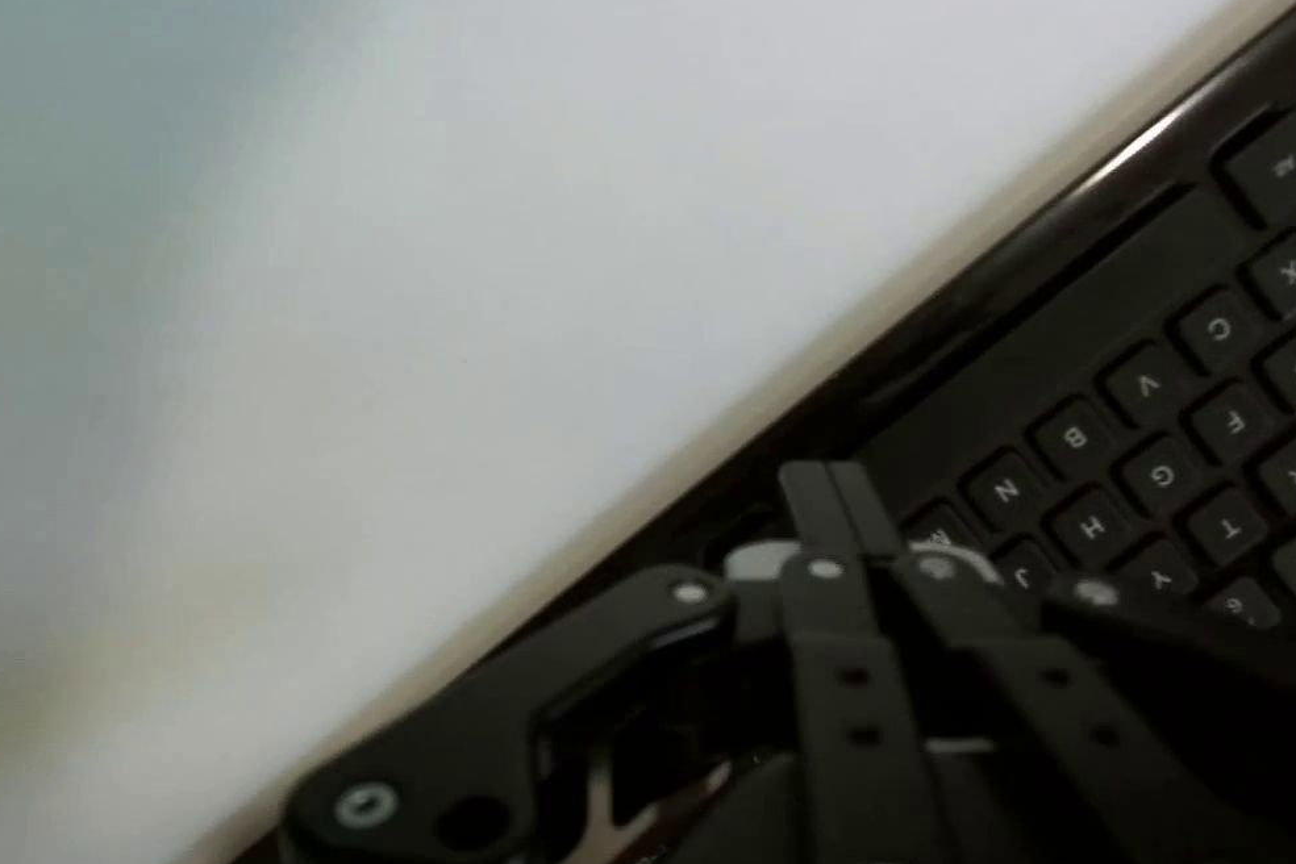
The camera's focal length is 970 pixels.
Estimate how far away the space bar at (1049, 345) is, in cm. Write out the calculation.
Actual span ≈ 1.6 cm
Opposite edges: (1028, 318), (1073, 375)
Span in the image = √((1073 − 1028)² + (375 − 318)²) = 73 px
Depth = focal length × actual span ÷ span in the image = 970 × 1.6 ÷ 73 = 21.3 cm
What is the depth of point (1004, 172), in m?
0.214
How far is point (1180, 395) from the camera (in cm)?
21.0
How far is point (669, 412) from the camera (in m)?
0.224
